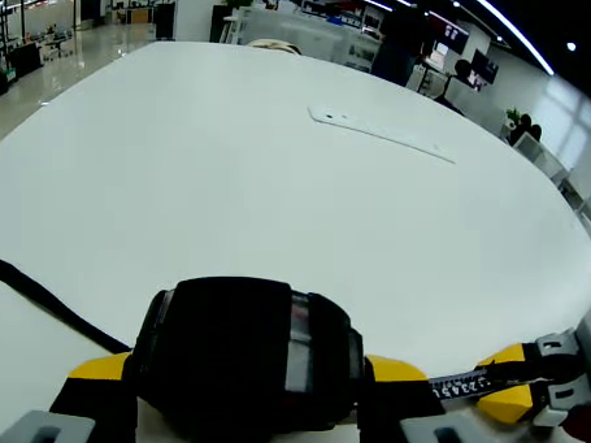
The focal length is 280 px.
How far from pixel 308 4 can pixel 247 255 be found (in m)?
5.85

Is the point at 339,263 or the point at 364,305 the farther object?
the point at 339,263

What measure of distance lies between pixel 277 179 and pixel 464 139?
66.6cm

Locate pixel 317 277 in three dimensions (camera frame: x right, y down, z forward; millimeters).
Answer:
(16, 39, 190)

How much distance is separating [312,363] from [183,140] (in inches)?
10.57

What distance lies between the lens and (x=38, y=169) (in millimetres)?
186

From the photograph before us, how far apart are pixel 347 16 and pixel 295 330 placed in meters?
6.08

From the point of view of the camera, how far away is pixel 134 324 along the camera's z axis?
0.13 m

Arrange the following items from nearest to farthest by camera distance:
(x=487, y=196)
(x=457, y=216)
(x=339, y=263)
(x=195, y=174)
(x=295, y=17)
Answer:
1. (x=339, y=263)
2. (x=195, y=174)
3. (x=457, y=216)
4. (x=487, y=196)
5. (x=295, y=17)

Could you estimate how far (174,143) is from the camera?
0.863ft

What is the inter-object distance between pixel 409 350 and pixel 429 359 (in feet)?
0.06

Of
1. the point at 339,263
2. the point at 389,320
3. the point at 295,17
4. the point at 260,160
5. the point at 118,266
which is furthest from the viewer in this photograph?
the point at 295,17

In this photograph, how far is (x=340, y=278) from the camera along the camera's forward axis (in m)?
0.20

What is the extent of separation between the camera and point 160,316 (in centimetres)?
7.8

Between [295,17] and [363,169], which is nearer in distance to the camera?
[363,169]

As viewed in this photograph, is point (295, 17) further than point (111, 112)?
Yes

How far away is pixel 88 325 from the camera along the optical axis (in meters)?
0.12

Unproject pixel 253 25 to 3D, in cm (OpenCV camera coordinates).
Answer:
(-14.6, -84.4, 94.5)

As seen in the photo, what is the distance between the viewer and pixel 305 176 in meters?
0.28

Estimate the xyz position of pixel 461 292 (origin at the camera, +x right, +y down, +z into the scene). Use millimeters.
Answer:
(159, 64, 218)

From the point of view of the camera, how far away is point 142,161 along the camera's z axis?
0.757ft

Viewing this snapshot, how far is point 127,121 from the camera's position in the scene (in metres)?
0.28

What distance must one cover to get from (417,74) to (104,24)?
5641mm
